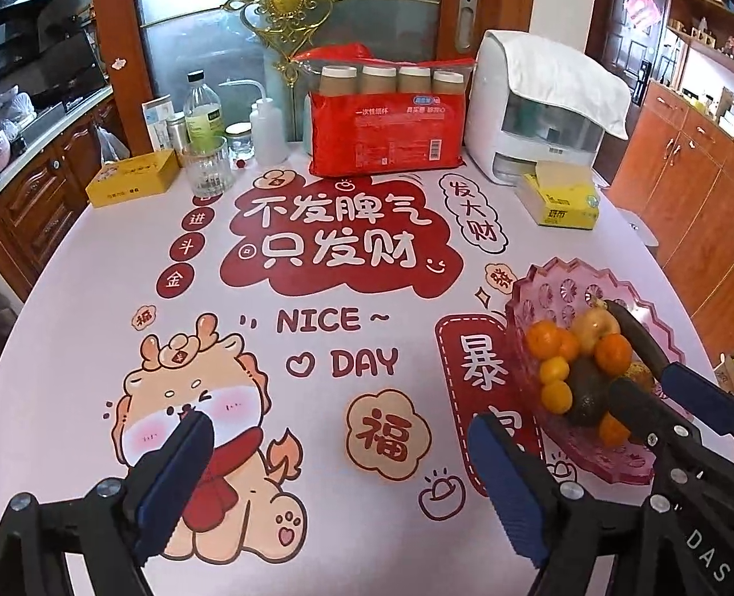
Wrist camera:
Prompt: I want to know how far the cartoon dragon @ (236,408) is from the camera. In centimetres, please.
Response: 31 cm

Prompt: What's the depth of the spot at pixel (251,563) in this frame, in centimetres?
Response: 22 cm

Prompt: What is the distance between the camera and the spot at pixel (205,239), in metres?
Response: 0.46 m

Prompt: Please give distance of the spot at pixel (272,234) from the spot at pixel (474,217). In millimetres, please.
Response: 311 mm

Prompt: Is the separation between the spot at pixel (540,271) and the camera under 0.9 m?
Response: yes

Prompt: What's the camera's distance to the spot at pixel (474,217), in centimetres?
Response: 53 cm

